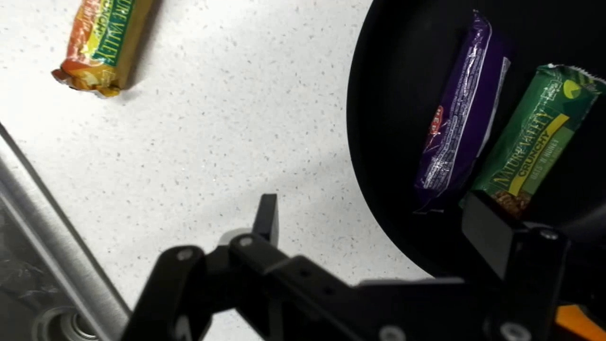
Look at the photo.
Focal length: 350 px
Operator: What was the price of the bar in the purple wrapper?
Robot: The price cannot be determined from the photo.
Operator: How far off is the purple wrapped bar @ (461, 118) from whoever took this picture?
Robot: around 24.2 cm
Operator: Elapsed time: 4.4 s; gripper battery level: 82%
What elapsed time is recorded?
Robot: 4.4 s
Operator: Can you tell how far the surface at (130, 171) is from the camera?
Robot: around 29.3 cm
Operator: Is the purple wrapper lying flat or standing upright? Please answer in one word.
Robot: Flat
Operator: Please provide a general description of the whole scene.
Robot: The photo shows a speckled white counter with a metal sink at the lower left and a round black pan-like vessel on the right. Two wrapped bars, one purple and one green, lie inside the vessel, and another wrapped bar rests on the counter. Black gripper parts are visible along the bottom edge.
Operator: closer to camera: the surface at (492, 111) or the surface at (293, 264)?
Robot: the surface at (293, 264)
